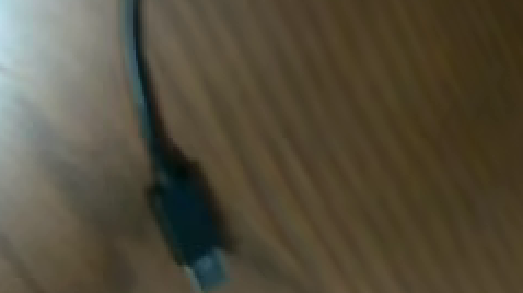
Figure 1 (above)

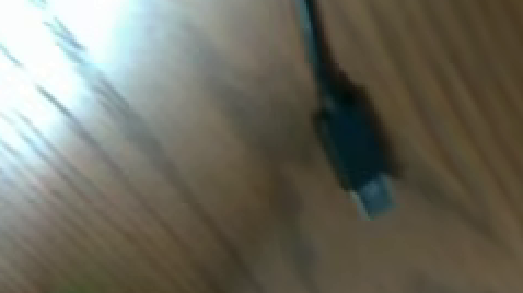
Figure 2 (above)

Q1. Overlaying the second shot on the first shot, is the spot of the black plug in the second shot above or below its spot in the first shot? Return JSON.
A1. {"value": "above"}

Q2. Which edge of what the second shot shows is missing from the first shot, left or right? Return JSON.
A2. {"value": "left"}

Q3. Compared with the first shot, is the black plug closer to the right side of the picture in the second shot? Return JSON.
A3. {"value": "yes"}

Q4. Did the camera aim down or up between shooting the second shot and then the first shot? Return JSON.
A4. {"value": "up"}

